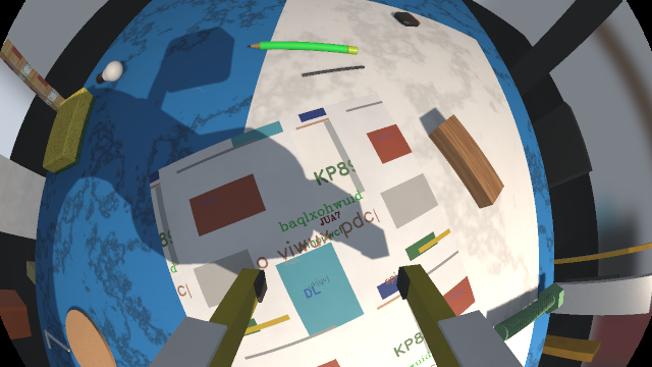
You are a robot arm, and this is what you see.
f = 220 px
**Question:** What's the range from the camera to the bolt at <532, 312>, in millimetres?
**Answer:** About 120 millimetres.

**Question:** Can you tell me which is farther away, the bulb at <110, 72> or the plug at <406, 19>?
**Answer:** The plug is the farther one.

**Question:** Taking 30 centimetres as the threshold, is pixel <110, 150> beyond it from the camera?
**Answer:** No

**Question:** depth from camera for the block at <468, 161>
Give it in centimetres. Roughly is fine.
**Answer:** Looks like 16 centimetres.

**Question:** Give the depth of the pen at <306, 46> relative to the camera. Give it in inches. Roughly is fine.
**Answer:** It's about 7 inches away.

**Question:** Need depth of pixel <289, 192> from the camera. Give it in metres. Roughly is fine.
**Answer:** I'd say 0.15 metres.

